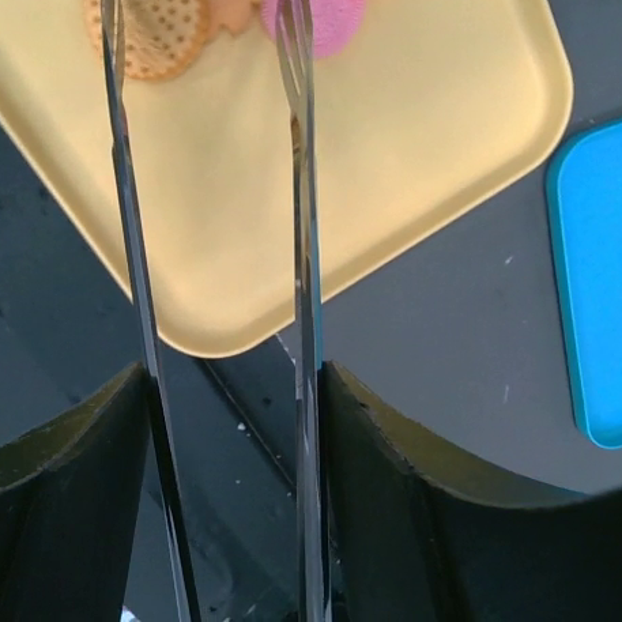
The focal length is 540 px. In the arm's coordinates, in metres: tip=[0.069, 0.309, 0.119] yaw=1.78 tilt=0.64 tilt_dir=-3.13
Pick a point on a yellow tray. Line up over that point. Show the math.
Yellow tray: pixel (447, 98)
Spot straight below the gripper: (203, 285)
Error right in the picture: about 0.111 m
Error up in the picture: about 0.087 m
Picture right, in the arm's axes = (cos(yaw), sin(yaw)) = (cos(1.78), sin(1.78)) = (-0.208, 0.978)
Picture up, in the arm's axes = (-sin(yaw), cos(yaw)) = (-0.978, -0.208)
Move = error right * picture right + error up * picture up = 0.111 * (-0.208, 0.978) + 0.087 * (-0.978, -0.208) = (-0.108, 0.090) m
Goal = tip + move = (0.069, 0.309) + (-0.108, 0.090) = (-0.039, 0.399) m
Distance to move = sqrt((-0.108)^2 + 0.090^2) = 0.141 m
Lined up to begin with (within 0.02 m)? 0.141 >= 0.02, so no
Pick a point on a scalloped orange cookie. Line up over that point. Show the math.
Scalloped orange cookie: pixel (165, 12)
Spot straight below the gripper: (203, 285)
Error right in the picture: about -0.016 m
Error up in the picture: about 0.111 m
Picture right, in the arm's axes = (cos(yaw), sin(yaw)) = (cos(1.78), sin(1.78)) = (-0.208, 0.978)
Picture up, in the arm's axes = (-sin(yaw), cos(yaw)) = (-0.978, -0.208)
Move = error right * picture right + error up * picture up = -0.016 * (-0.208, 0.978) + 0.111 * (-0.978, -0.208) = (-0.105, -0.039) m
Goal = tip + move = (0.069, 0.309) + (-0.105, -0.039) = (-0.036, 0.270) m
Distance to move = sqrt((-0.105)^2 + (-0.039)^2) = 0.112 m
Lined up to begin with (within 0.02 m)? 0.112 >= 0.02, so no
